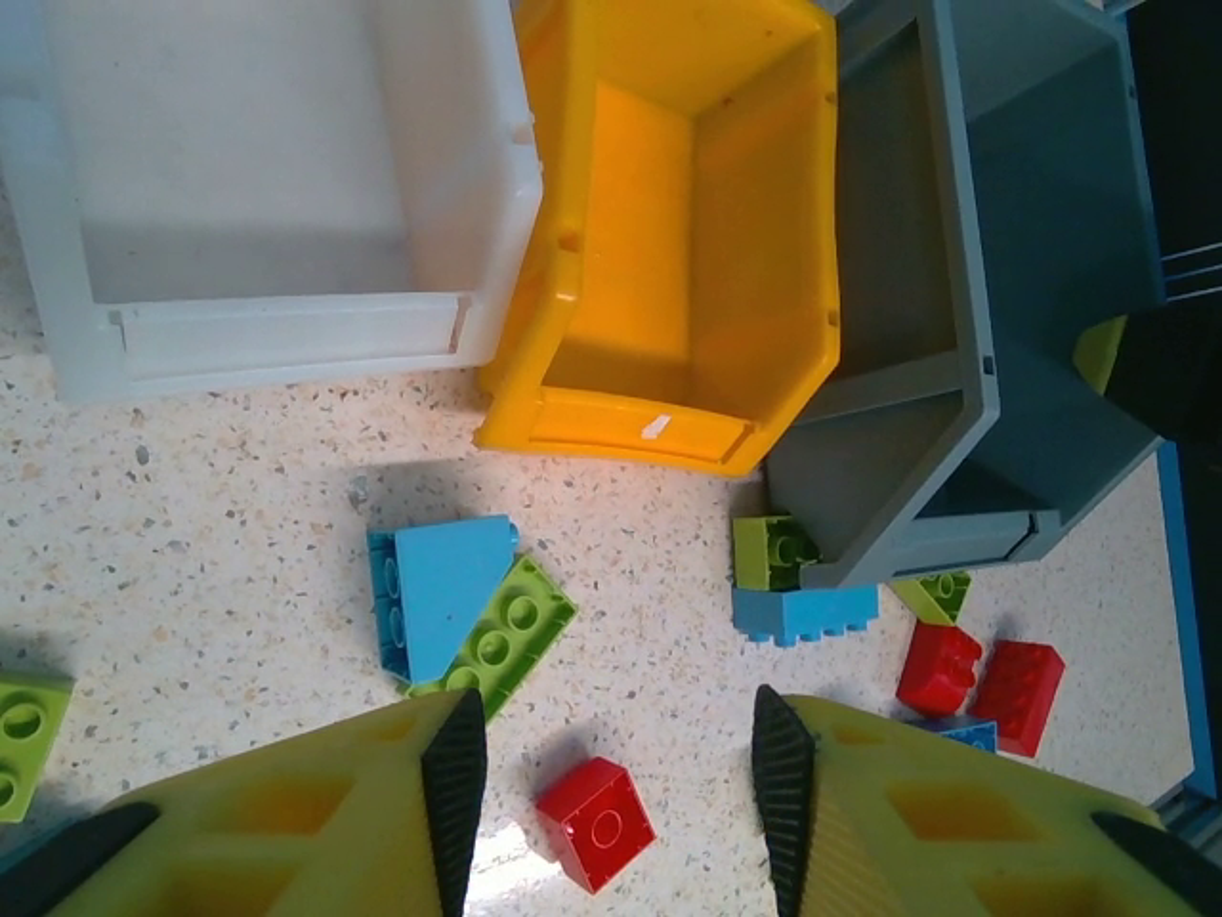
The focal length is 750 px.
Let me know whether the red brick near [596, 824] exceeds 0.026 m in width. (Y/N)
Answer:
Y
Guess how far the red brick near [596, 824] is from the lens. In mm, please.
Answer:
264
